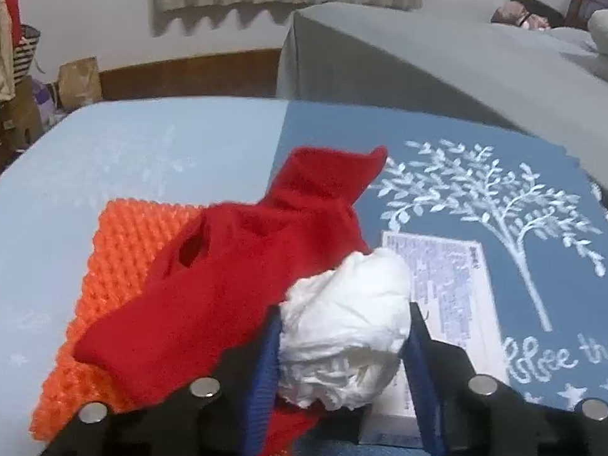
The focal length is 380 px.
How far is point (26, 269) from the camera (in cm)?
18.1
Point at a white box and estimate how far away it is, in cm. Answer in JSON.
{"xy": [458, 290], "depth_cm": 17.0}
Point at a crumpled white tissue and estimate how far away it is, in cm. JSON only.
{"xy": [346, 337], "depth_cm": 9.7}
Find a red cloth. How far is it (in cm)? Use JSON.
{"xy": [243, 290], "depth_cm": 11.2}
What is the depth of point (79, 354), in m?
0.09
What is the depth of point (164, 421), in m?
0.06
